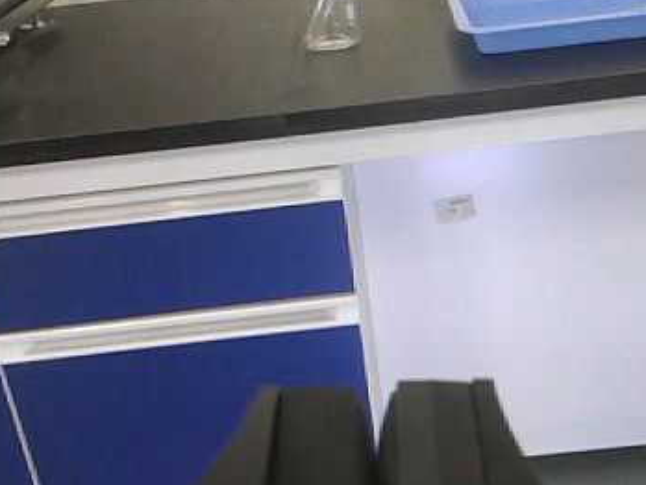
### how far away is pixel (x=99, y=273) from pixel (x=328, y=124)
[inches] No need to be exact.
11 in

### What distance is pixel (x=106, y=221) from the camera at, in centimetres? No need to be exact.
94 cm

